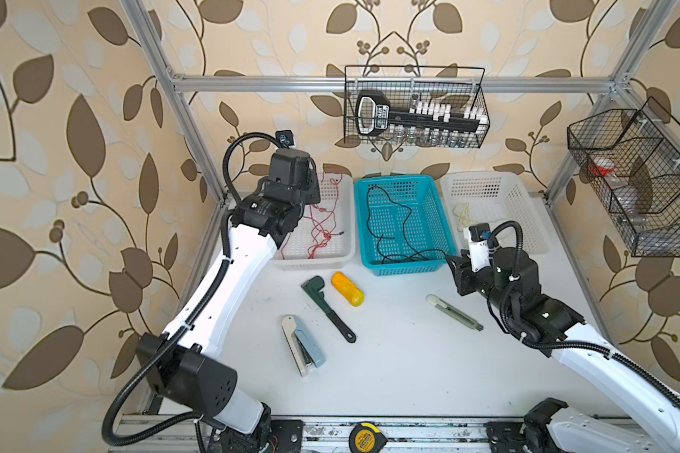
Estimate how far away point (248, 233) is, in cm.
50.1
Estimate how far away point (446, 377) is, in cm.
84.3
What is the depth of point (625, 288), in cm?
91.9
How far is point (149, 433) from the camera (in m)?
0.436
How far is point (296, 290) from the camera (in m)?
0.990
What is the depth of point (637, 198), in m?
0.804
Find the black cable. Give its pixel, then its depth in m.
(432, 250), 1.064 m
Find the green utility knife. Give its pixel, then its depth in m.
(431, 298), 0.964 m
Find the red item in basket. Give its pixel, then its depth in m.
(598, 170), 0.820 m
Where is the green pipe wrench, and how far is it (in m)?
(351, 337), 0.898 m
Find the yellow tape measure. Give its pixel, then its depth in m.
(365, 441), 0.720 m
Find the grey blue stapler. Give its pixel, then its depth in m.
(306, 349), 0.854 m
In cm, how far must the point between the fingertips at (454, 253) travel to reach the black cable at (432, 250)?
28.4
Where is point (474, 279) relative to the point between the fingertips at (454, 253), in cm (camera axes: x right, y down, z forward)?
1.0, 4.4, -10.6
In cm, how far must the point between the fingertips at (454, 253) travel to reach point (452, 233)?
22.5
